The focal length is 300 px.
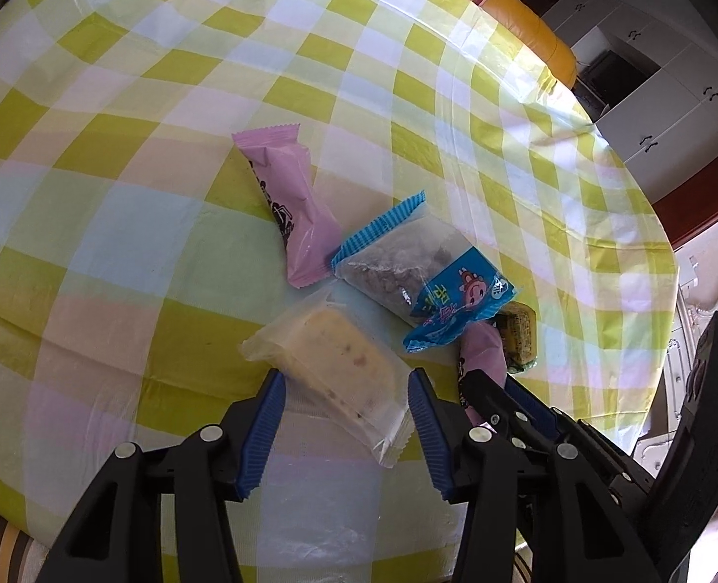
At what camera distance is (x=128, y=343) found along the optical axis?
0.097 metres

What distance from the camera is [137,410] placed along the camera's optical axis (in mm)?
90

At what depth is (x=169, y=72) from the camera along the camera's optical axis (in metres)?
0.161

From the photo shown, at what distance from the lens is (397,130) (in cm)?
25.4

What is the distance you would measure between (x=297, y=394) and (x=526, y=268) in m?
0.249

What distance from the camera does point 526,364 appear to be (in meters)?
0.171

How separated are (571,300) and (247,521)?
1.248ft

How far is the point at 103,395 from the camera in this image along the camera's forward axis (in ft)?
0.276

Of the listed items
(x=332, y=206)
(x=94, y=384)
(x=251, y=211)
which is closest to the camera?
(x=94, y=384)

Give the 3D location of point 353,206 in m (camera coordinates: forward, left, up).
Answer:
(0.186, 0.003, 0.054)

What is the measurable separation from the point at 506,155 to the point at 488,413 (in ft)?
1.142

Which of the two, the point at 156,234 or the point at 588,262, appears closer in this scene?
the point at 156,234

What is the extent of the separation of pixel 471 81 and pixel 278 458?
48.5cm

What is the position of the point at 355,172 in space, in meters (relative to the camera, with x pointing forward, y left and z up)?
(0.201, 0.002, 0.083)

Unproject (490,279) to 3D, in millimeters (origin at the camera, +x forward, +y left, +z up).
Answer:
(146, -68, 7)

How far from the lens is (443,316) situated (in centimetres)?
13.4

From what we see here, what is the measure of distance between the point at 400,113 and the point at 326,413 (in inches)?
11.17

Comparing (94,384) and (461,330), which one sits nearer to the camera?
(94,384)

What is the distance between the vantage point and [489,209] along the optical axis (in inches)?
10.79

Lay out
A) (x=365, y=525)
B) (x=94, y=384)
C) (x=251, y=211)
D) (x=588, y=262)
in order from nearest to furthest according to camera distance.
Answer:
(x=94, y=384)
(x=365, y=525)
(x=251, y=211)
(x=588, y=262)

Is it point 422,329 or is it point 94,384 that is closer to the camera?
point 94,384

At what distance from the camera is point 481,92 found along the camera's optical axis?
0.349 metres

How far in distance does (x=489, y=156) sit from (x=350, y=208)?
0.808 ft
